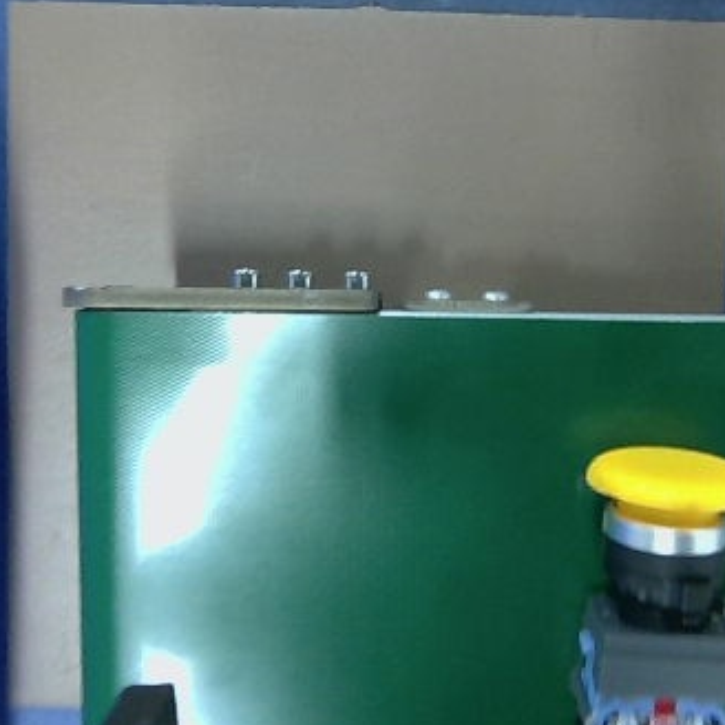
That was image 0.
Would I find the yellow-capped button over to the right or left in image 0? Right.
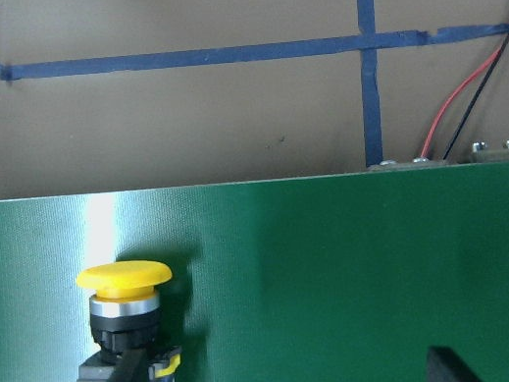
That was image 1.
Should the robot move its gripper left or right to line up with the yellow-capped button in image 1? Left.
